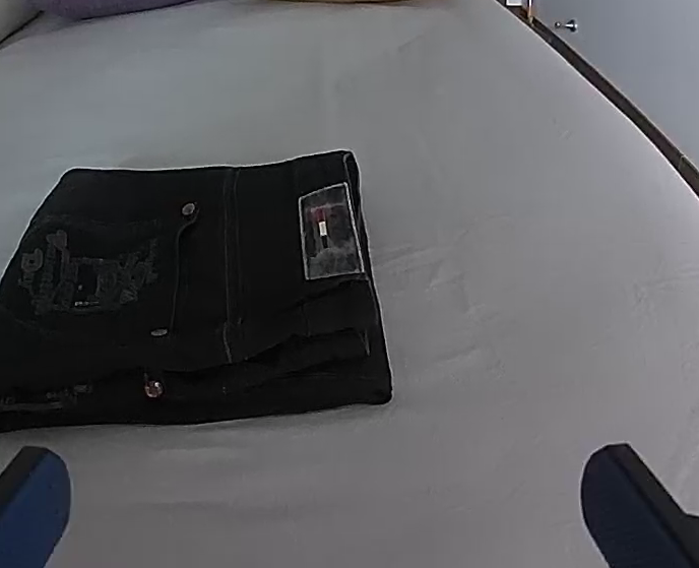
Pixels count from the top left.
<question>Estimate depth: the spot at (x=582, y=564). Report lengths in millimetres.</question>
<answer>247 millimeters</answer>
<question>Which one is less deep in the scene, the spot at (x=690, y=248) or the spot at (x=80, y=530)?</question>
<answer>the spot at (x=80, y=530)</answer>
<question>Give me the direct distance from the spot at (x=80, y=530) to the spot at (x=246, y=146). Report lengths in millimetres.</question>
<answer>411 millimeters</answer>
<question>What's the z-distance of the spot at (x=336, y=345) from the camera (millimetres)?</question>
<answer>334 millimeters</answer>
